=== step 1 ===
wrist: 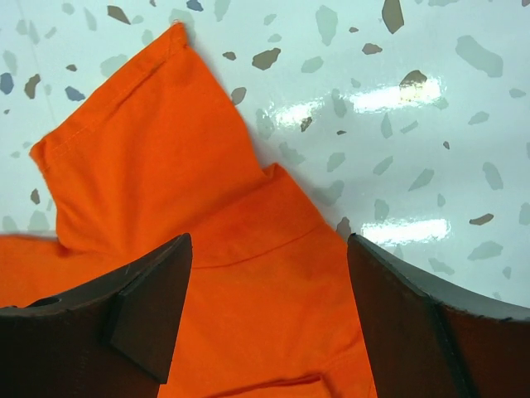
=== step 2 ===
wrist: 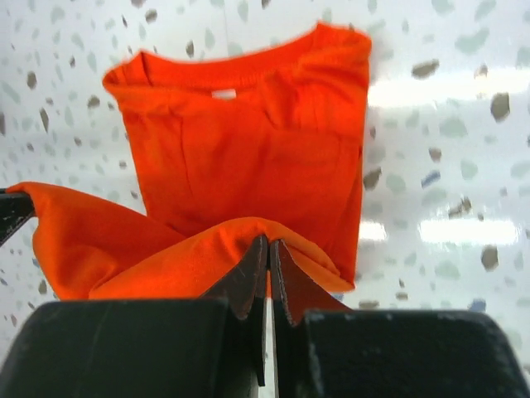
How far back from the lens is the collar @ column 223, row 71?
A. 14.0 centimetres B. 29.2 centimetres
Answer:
B
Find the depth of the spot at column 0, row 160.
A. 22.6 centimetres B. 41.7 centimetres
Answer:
B
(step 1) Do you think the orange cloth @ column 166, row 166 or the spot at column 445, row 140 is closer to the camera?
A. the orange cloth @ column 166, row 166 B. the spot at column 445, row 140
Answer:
B
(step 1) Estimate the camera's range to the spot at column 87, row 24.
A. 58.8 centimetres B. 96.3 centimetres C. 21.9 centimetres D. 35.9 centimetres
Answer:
C
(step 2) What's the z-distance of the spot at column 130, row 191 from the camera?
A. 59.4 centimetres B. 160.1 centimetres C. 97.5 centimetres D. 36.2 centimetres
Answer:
D
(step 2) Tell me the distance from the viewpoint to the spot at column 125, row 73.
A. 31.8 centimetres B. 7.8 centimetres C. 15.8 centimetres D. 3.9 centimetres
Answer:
A
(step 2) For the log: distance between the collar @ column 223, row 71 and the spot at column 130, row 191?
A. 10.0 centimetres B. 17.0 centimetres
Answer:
B
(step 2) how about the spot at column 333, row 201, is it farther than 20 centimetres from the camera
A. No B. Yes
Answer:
B
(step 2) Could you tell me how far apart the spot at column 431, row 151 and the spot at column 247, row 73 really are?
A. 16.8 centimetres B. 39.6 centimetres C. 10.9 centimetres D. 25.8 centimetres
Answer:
A
